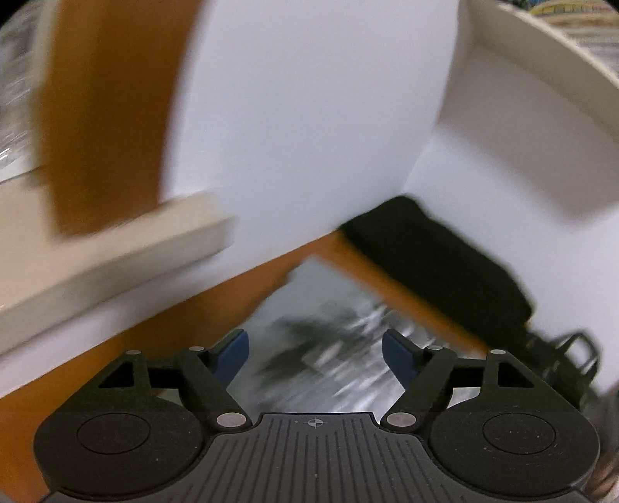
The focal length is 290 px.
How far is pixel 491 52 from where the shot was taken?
1.275 feet

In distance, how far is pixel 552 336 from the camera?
51.8 centimetres

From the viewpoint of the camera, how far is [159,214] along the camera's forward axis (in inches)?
6.02

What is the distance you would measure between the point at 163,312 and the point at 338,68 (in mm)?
265

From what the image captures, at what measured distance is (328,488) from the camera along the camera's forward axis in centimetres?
3.9

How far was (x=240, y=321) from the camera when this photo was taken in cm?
25.7

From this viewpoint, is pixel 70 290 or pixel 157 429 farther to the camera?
pixel 70 290

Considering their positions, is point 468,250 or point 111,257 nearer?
point 111,257

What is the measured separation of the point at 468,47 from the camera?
0.38 metres

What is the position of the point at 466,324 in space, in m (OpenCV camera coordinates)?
(0.214, 0.089, 0.364)

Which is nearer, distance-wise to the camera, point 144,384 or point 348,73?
point 144,384

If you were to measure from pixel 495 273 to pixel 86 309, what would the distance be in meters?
0.62

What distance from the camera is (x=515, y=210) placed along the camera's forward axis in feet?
1.62

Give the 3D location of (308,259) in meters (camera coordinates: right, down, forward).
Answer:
(-0.010, -0.002, 0.363)

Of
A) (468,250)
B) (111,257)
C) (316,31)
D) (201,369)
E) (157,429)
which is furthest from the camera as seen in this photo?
(468,250)

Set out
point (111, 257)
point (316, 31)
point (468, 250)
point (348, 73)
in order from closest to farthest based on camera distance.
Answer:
point (111, 257)
point (316, 31)
point (348, 73)
point (468, 250)

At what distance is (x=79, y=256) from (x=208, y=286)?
0.526 ft

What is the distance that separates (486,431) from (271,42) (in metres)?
0.22

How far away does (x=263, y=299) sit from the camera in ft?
0.94

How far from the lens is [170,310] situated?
23.3 centimetres

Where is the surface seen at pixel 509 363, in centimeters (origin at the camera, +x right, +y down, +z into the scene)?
(6.5, 3.4, 7.7)

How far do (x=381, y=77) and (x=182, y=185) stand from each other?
0.24 metres

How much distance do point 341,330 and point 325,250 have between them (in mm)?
134
